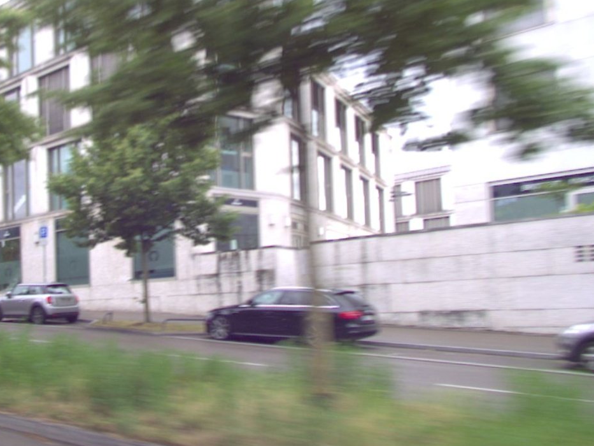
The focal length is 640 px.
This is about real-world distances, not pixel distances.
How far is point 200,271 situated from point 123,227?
699cm

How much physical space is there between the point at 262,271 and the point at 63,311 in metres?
7.79

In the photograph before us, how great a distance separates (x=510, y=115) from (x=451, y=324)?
15.8 metres

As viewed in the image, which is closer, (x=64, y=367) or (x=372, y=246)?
(x=64, y=367)

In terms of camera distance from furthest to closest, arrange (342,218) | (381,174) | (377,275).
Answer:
(381,174), (342,218), (377,275)

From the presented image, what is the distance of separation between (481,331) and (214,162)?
922 cm

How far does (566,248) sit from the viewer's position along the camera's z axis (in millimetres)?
19845

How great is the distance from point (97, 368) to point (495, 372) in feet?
26.3

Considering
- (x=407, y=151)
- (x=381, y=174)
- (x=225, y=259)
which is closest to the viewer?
(x=407, y=151)

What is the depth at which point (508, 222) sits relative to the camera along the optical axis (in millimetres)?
20660

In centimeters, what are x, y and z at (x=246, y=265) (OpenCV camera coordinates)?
(-198, 160, 2506)

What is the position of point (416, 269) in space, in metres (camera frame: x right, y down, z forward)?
(3.74, 1.49, 21.86)

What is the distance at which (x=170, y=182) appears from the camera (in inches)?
694

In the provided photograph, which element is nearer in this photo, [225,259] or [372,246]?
[372,246]

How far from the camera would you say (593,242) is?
19530 mm

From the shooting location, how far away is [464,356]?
14559mm

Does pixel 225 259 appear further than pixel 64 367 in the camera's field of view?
Yes

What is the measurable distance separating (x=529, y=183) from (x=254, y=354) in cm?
1521

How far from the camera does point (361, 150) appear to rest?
47.2 m

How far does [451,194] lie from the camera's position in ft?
227

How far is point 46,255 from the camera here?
3143 cm

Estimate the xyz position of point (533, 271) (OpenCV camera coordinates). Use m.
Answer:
(6.69, 1.44, 20.20)

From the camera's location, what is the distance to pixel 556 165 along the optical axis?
2488 cm
